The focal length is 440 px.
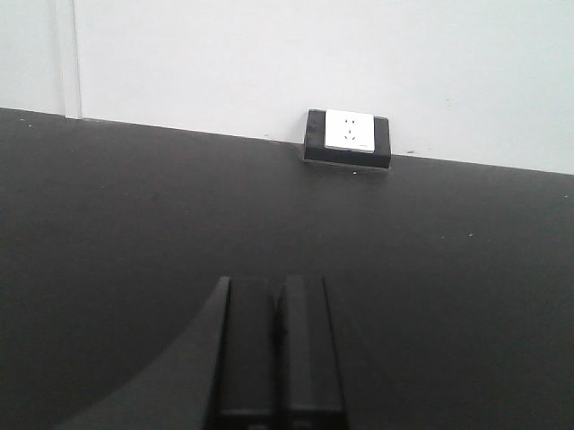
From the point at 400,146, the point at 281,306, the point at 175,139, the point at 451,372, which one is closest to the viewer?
the point at 281,306

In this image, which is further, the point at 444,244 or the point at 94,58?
the point at 94,58

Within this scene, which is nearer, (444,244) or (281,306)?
(281,306)

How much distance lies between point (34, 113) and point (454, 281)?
2.511 ft

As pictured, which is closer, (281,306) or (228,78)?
(281,306)

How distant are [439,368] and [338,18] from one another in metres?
0.594

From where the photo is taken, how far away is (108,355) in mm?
322

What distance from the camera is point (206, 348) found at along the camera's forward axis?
0.085m

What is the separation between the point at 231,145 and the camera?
2.571 feet

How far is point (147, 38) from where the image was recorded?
776mm

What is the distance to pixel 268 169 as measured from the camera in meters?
0.697

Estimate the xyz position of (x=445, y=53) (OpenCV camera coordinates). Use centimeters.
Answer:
(29.2, -24.6, 76.8)

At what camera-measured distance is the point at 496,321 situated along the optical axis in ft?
1.344

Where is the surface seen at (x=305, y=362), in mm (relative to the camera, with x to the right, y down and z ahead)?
(6, 32, 84)

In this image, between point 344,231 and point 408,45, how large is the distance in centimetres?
40.6

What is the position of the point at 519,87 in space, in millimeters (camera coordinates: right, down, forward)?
(430, -192, 787)

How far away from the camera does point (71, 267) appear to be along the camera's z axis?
1.353 ft

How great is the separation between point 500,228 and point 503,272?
0.120 m

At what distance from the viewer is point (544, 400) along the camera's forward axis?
1.075 ft

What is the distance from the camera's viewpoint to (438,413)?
30.7 centimetres

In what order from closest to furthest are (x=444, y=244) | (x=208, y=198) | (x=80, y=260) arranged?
(x=80, y=260) < (x=444, y=244) < (x=208, y=198)

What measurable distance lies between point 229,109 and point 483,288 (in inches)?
21.26

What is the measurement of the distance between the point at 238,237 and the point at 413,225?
0.234 meters
